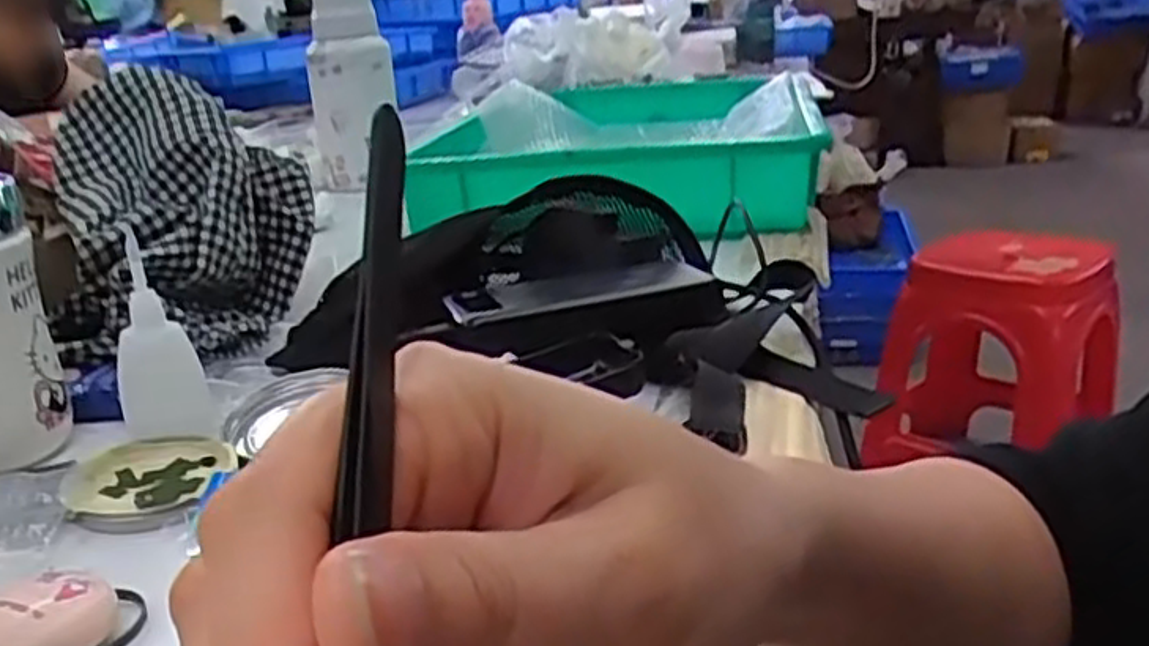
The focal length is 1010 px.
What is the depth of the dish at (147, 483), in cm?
48.6
